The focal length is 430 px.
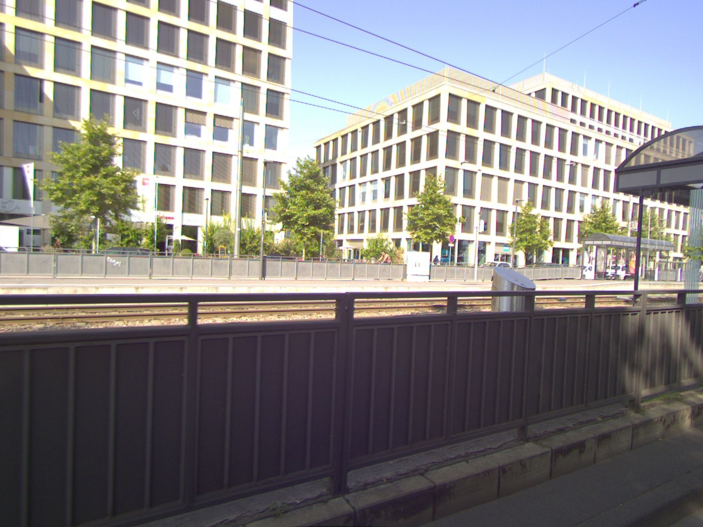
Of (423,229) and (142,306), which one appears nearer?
(142,306)

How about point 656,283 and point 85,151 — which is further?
point 656,283

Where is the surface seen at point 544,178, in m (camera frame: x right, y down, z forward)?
(24.50, -10.33, 55.60)

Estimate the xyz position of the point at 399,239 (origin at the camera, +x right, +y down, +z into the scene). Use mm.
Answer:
(5645, -2721, 51649)

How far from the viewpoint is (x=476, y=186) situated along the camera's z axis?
4932cm

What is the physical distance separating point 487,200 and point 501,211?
3200mm

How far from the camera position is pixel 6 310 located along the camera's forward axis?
29.7ft

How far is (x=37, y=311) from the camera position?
8193 millimetres

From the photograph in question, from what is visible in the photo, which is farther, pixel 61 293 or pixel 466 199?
pixel 466 199

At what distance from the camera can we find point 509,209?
52.3 meters

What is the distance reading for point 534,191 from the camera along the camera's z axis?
55.0m

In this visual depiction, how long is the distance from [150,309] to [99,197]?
17135mm

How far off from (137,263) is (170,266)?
1.09 m

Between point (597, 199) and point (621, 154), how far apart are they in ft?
166

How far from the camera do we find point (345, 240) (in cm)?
6294

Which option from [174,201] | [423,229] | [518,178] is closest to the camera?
[423,229]

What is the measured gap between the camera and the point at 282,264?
59.2 ft

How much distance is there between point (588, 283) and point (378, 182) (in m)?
36.1

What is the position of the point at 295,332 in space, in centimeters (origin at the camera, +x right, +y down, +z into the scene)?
(-70, 82, 534)

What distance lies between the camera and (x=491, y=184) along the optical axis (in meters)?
50.5

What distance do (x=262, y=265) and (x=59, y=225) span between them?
2015 cm

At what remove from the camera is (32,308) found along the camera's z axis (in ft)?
30.7

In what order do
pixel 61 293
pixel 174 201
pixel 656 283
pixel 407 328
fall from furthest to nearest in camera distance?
pixel 174 201, pixel 656 283, pixel 61 293, pixel 407 328
